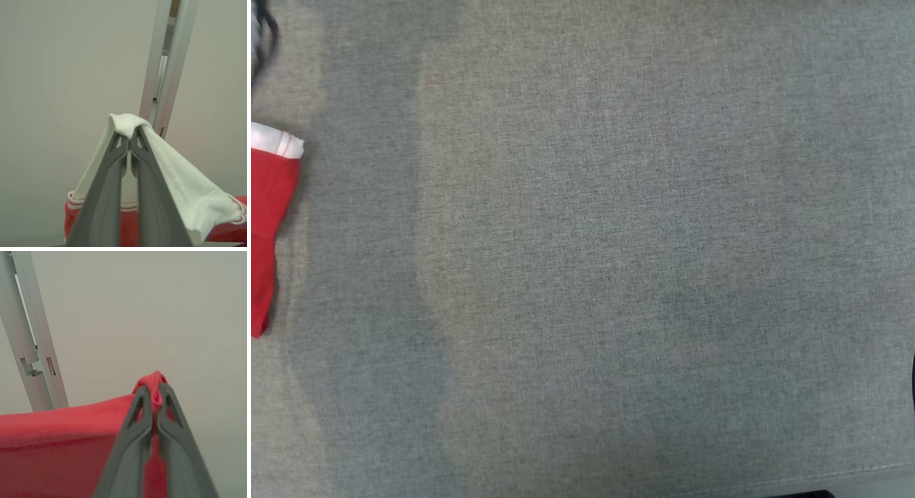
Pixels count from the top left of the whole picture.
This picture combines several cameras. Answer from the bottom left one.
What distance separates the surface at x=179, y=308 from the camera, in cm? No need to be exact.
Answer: 41
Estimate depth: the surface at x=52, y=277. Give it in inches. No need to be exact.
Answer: 16
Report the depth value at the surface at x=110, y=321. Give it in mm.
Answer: 426
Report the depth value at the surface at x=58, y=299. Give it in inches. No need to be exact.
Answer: 17
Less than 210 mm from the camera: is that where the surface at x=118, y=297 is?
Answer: Nope
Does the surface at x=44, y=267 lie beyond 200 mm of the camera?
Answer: Yep
